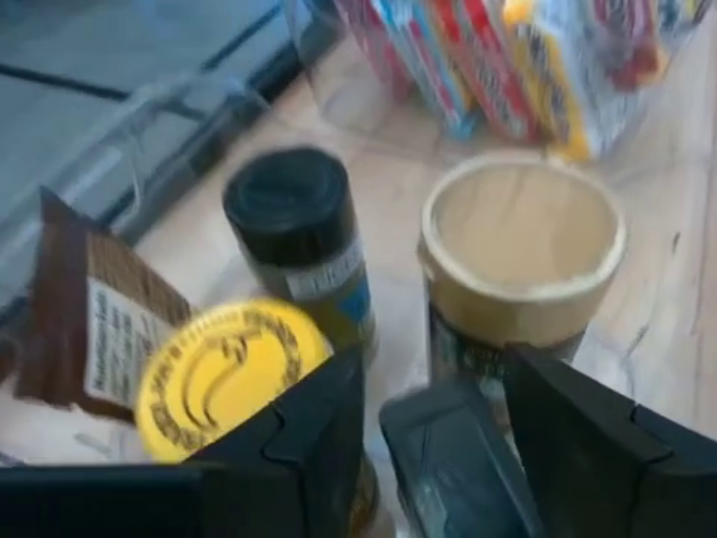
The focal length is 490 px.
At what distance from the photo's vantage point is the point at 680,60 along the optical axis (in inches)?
14.65

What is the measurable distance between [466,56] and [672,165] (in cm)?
15.3

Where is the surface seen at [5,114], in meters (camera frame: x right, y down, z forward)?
(-1.536, -0.675, 2.230)

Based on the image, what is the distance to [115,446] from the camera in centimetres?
23.3

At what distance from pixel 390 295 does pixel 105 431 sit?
0.15m

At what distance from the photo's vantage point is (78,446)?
0.775ft

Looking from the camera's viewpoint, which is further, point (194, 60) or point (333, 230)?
point (194, 60)

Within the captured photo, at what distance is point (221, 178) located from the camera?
35.2 cm

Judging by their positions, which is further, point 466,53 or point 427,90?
point 427,90

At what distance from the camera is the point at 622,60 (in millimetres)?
250

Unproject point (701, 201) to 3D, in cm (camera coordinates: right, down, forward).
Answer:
(21.0, -4.2, 27.8)

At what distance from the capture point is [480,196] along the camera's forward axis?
0.15 metres

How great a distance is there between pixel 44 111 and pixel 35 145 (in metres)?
0.26

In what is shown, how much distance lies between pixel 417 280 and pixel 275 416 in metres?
0.21

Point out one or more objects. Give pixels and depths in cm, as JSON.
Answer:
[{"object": "tan-lidded jar", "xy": [523, 245], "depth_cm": 13.7}, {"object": "brown packet", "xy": [81, 323], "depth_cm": 14.1}, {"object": "yellow-lidded jar", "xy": [229, 372], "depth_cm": 12.3}, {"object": "black-capped bottle", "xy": [302, 224], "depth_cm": 16.3}]

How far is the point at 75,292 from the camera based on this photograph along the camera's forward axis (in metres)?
0.15

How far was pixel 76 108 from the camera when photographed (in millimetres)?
2185
